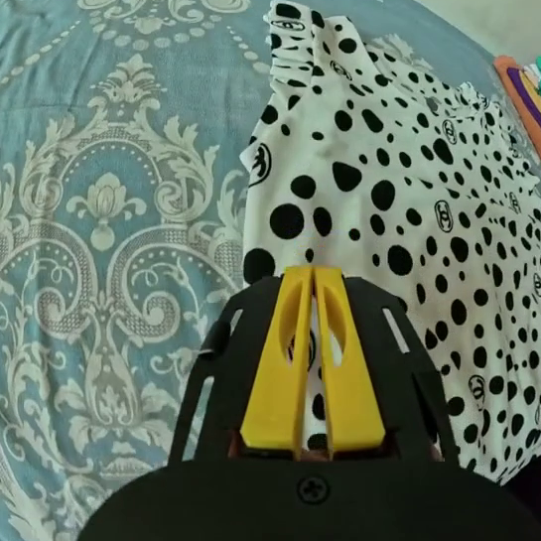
Which sits further from the lens, the spot at pixel 211,252 or the spot at pixel 256,81?
spot at pixel 256,81
Quick one: the spot at pixel 343,257 or the spot at pixel 263,520, which is farther out from the camera?
spot at pixel 343,257
How far is the spot at pixel 171,161 from where the picture was taken in mm? Leave out the unit.
274
How far would I have to move to get from the spot at pixel 263,520 to the spot at pixel 171,161 in a straight line in mm? Leave out the unit.
301
